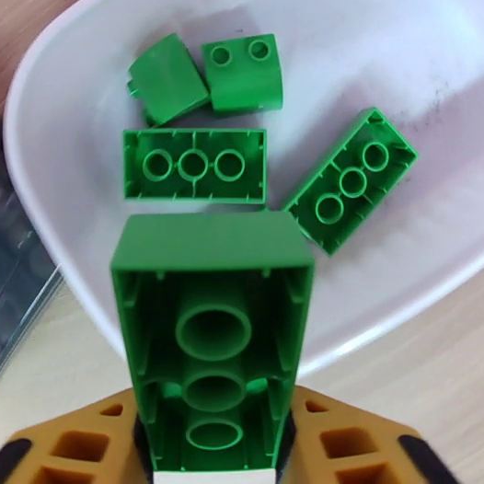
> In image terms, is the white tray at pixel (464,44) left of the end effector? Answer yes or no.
No
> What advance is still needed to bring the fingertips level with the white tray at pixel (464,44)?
13.0 cm
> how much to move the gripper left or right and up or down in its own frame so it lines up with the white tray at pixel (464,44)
Right 14.1 cm, up 9.5 cm
